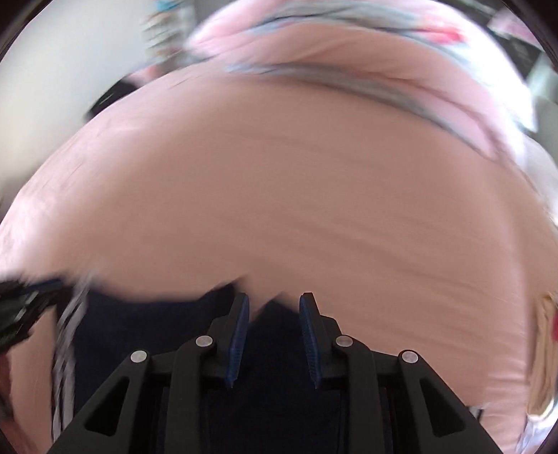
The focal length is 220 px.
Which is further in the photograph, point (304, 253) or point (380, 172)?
point (380, 172)

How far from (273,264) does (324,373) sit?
0.420 ft

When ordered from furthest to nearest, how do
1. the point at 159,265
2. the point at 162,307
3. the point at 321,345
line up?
1. the point at 159,265
2. the point at 162,307
3. the point at 321,345

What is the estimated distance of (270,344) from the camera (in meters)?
0.12

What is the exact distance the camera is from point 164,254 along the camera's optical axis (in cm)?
19.2

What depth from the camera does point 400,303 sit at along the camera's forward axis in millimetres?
161

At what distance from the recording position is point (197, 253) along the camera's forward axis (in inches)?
7.60

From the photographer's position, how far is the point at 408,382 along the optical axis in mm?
49

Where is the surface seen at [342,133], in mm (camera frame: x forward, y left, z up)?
(331, -104, 155)

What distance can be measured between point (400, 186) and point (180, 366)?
0.29 metres

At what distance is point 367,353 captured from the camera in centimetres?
6.4

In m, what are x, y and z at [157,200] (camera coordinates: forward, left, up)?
(0.238, 0.145, 0.033)

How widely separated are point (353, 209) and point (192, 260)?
16.8 centimetres

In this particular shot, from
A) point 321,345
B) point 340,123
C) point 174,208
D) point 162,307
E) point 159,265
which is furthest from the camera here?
point 340,123

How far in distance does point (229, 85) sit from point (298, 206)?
1.656ft

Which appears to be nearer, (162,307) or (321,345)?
(321,345)

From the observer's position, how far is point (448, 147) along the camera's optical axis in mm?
342

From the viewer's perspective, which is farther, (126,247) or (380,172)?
(380,172)

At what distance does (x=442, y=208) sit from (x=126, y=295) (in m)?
0.37

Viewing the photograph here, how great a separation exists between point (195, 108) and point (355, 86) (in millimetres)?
394

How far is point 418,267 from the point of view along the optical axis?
0.596ft

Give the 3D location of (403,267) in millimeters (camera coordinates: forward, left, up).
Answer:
(182, -117, -36)

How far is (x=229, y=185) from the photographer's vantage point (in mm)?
249
